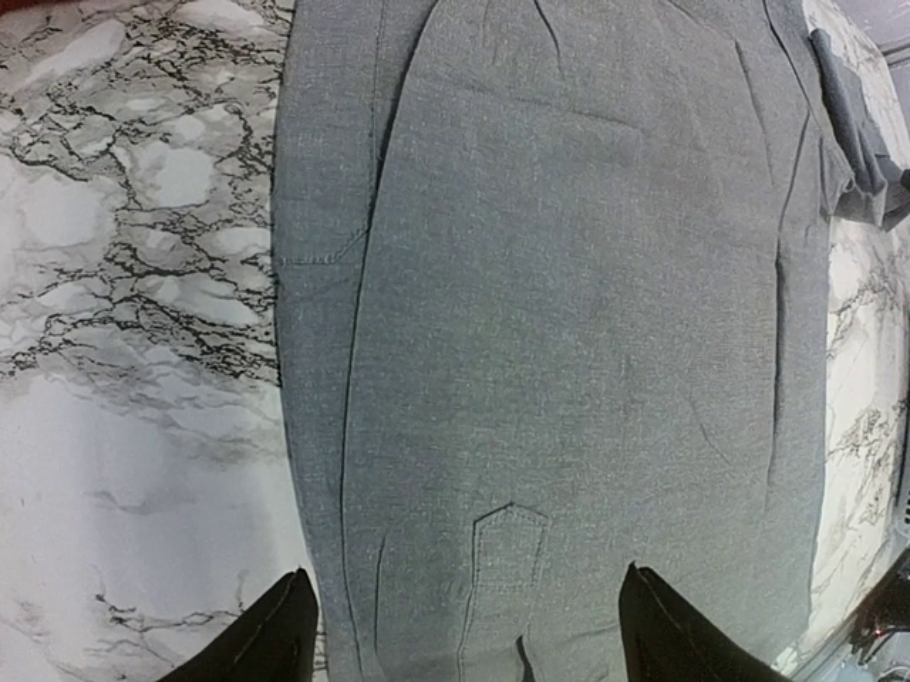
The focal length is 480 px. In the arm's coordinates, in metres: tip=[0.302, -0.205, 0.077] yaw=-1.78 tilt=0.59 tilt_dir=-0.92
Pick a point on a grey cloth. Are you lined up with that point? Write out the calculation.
Grey cloth: at (555, 209)
Going straight down, the gripper lands at: (388, 507)
Gap right in the image ≈ 0.069 m
Gap up in the image ≈ 0.109 m
Image right, in the arm's axes = (cos(yaw), sin(yaw)) = (cos(-1.78), sin(-1.78)) = (-0.208, -0.978)
Image up, in the arm's axes = (-sin(yaw), cos(yaw)) = (0.978, -0.208)
Move = gap right · image right + gap up · image up = 0.069 · (-0.208, -0.978) + 0.109 · (0.978, -0.208) = (0.092, -0.090) m
Target = tip + move = (0.302, -0.205) + (0.092, -0.090) = (0.394, -0.295) m
Length of the move = √(0.092² + (-0.090)²) = 0.129 m
Lined up (within 0.02 m)? 0.129 ≥ 0.02, so no
